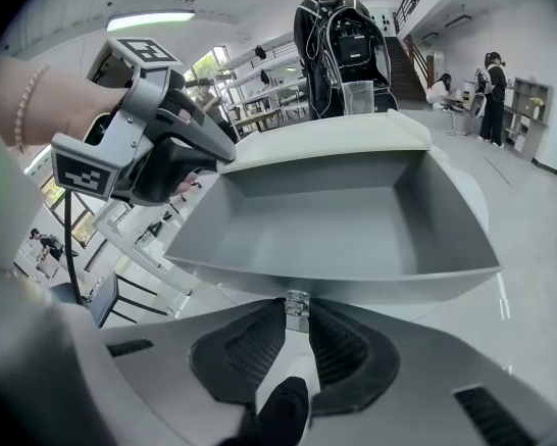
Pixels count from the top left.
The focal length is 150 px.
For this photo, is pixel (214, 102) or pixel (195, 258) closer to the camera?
pixel (195, 258)
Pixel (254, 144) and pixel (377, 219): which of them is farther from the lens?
pixel (254, 144)
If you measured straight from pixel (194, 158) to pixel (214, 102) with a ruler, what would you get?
approximately 329.4cm
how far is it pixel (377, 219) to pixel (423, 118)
approximately 362.8cm
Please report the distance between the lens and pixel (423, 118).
approximately 180.9cm
